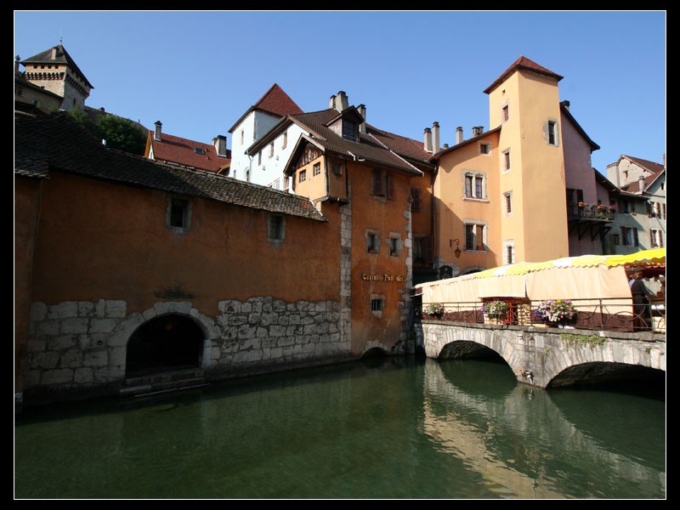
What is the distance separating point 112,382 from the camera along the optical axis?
10984mm

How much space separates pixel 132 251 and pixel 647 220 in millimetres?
33378

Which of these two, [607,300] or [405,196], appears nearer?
[607,300]

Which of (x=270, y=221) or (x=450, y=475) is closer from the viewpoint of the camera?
(x=450, y=475)

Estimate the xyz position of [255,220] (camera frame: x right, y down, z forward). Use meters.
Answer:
(-3.24, -1.32, 14.42)

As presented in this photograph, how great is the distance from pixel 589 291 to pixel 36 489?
13.2 m

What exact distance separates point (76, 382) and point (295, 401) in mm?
6042

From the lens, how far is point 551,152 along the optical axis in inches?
887

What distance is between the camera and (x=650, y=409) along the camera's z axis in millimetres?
9844

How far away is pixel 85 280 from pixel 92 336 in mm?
1585

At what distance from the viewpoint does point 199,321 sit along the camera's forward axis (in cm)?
1271

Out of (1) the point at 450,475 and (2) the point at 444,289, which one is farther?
(2) the point at 444,289

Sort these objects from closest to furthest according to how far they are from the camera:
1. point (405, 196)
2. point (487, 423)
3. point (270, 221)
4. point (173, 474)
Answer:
point (173, 474) < point (487, 423) < point (270, 221) < point (405, 196)

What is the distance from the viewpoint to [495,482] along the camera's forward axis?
632cm

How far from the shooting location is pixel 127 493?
5879 millimetres

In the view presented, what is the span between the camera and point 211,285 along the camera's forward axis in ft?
43.0

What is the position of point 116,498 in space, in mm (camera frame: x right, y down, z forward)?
(-3385, 3681, 5684)

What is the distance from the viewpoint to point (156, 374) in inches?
469

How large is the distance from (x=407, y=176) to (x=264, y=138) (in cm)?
1045

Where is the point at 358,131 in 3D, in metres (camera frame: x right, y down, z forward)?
(1.01, -6.83, 20.77)

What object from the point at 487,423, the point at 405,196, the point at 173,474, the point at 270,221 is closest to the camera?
the point at 173,474

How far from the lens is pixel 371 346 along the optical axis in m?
17.5

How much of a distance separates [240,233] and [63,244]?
17.7 feet
